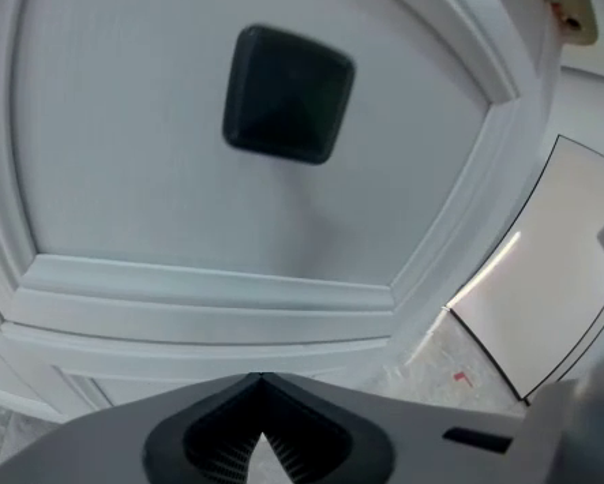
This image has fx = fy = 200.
From the lens, the surface at (280, 281) is about 0.107 metres away.
The segment joining the drawer @ (164, 198) and the surface at (419, 258) has a length of 0.153 metres.
The distance between the camera and the drawer @ (164, 198) comes out to 0.067 metres.
